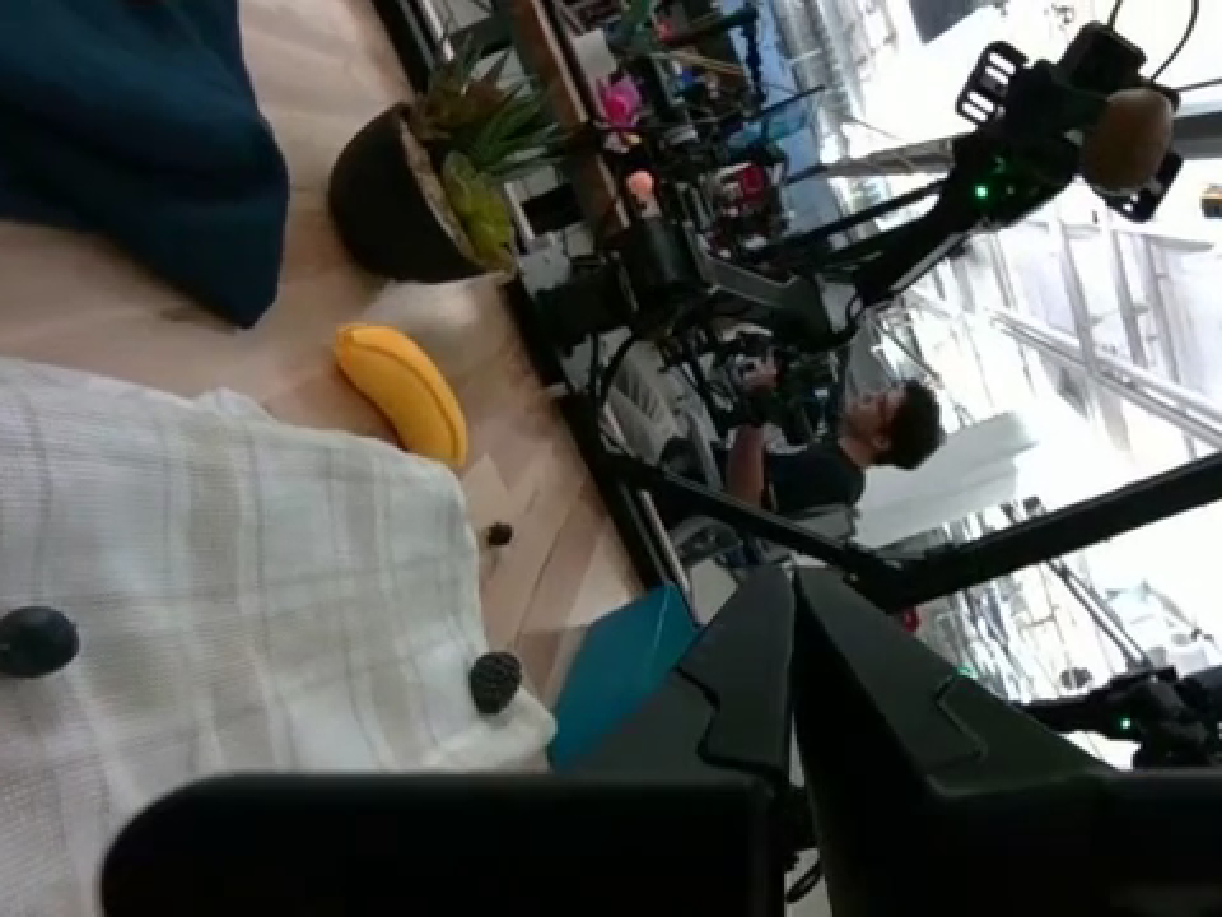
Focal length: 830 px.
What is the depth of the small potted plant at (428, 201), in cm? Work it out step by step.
Actual size ≈ 13.6 cm
Edges: (402, 279), (476, 59)
Apparent size = √((476 - 402)² + (279 - 59)²) = 232 px
Depth = focal length · actual size / apparent size = 830 · 13.6 / 232 = 48.7 cm
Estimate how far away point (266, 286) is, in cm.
34.3
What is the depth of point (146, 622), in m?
0.210
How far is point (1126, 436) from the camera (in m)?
4.095
